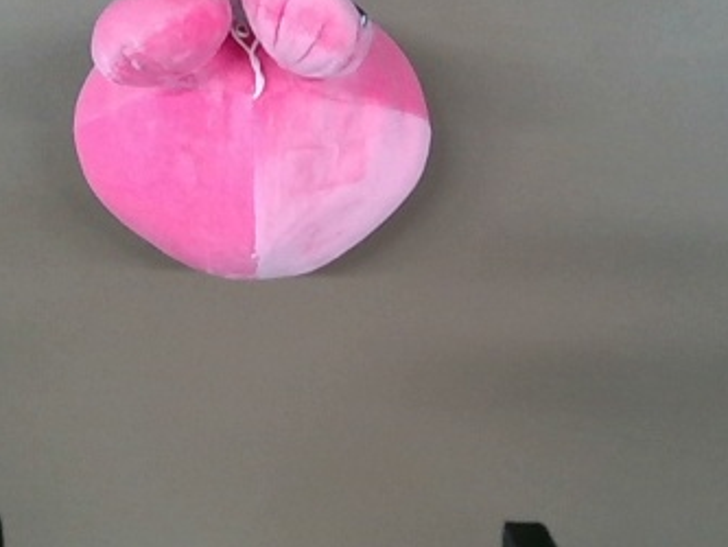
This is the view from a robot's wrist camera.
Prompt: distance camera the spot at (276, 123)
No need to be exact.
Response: 36 cm.

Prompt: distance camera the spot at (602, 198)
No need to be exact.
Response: 53 cm.

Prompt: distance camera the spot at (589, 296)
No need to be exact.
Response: 55 cm.

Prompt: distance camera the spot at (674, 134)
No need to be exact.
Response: 53 cm.

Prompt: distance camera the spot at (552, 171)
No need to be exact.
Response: 53 cm.

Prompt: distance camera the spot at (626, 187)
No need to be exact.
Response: 53 cm.

